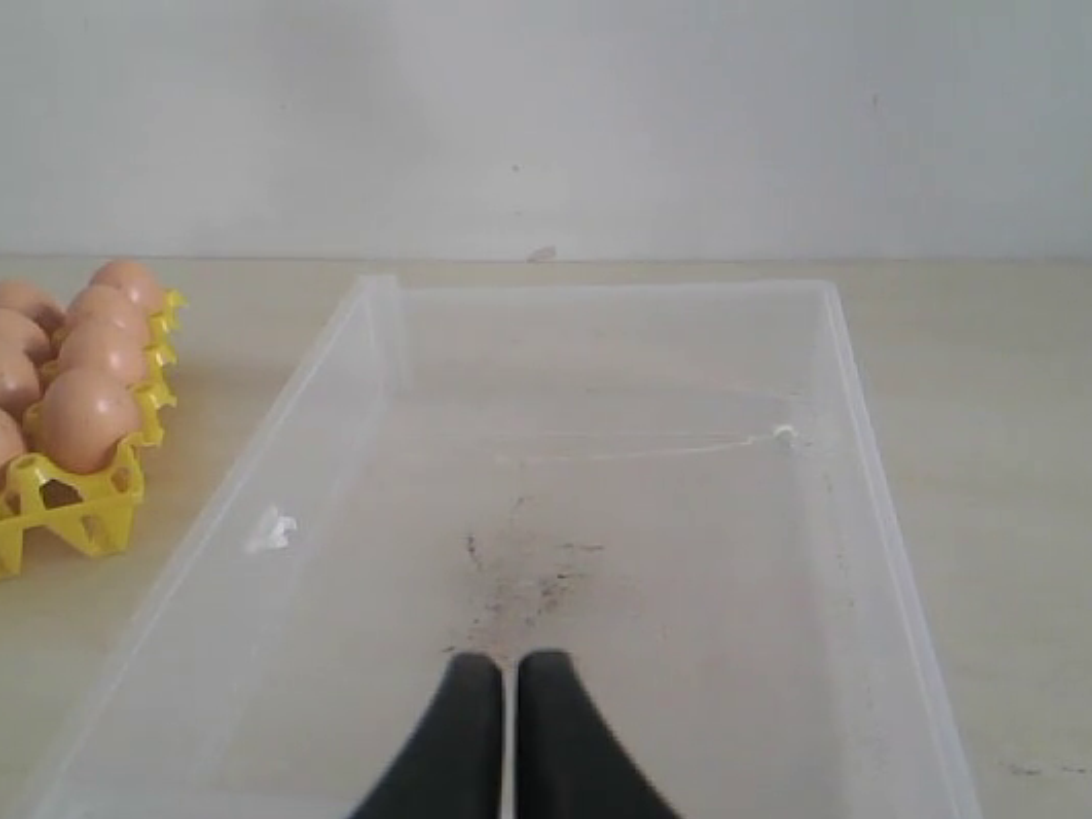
(1) How wide is the brown egg at (x=87, y=412), for grasping purposes?
Solution: ~47 mm
(2) Tell me how far it is between the yellow tray at (x=87, y=509) and the box at (x=632, y=478).
Solution: ~248 mm
(3) In this picture, how far from the camera is the box?
Solution: ~474 mm
